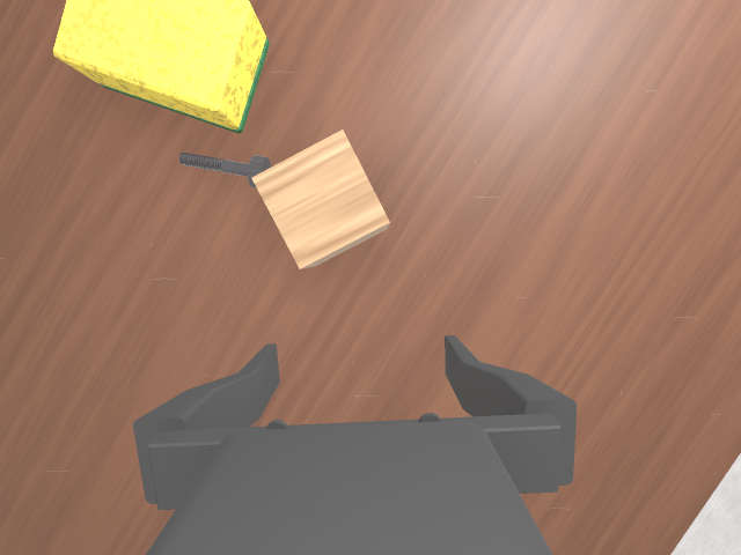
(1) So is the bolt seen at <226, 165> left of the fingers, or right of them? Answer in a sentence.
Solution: Measured against the claw, the bolt seen at <226, 165> lies left.
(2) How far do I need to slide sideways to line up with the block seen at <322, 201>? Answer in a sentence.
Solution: The lateral move that lines the hand up with the block seen at <322, 201> is 2.0 cm left.
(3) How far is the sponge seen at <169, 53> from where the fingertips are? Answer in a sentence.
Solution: The straight-line distance between the gripper tips and the sponge seen at <169, 53> is 18.7 cm.
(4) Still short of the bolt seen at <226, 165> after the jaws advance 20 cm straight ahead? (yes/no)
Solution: no
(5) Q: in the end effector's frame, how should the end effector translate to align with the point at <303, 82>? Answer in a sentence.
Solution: Pointing the fingers straight at the point at <303, 82> calls for a shift of 3.8 cm left and 14.1 cm up.
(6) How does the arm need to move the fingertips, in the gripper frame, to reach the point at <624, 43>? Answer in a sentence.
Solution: The arm brings its fingertips to the point at <624, 43> by translating the gripper 16.3 cm right, 16.4 cm up and 10.6 cm forward.
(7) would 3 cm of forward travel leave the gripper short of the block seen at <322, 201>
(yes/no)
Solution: yes
